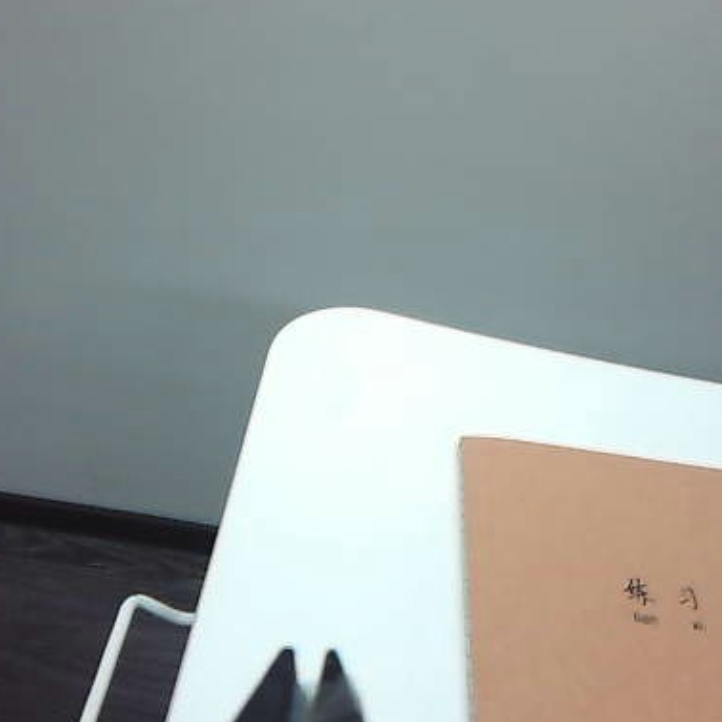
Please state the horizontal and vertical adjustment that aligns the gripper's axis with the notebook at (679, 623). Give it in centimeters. right: 12.2 centimeters / down: 18.7 centimeters
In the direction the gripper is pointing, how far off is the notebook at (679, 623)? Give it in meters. 0.183 meters
